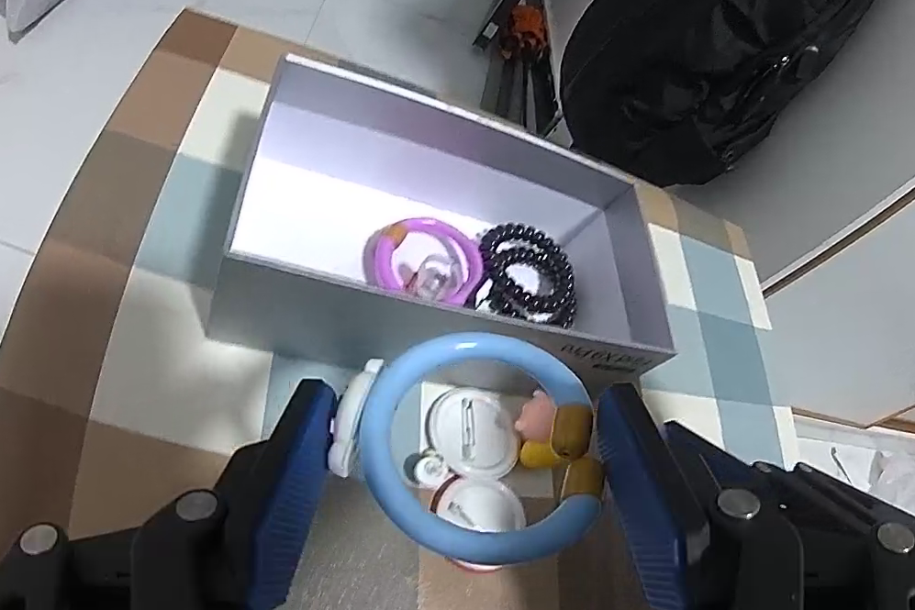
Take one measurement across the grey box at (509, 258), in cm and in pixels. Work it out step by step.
True size ≈ 19.5 cm
Endpoints: (239, 193), (662, 295)
Size in pixels = √((662 − 239)² + (295 − 193)²) = 435 px
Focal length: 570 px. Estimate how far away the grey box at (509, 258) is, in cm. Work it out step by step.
Distance from the camera = focal length × true size / size in pixels = 570 × 19.5 / 435 = 25.6 cm
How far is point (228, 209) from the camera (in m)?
0.231
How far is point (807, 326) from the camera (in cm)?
59.9
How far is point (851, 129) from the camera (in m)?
0.449
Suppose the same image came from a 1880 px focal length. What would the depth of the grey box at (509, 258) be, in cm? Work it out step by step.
Distance from the camera = focal length × true size / size in pixels = 1880 × 19.5 / 435 = 84.3 cm
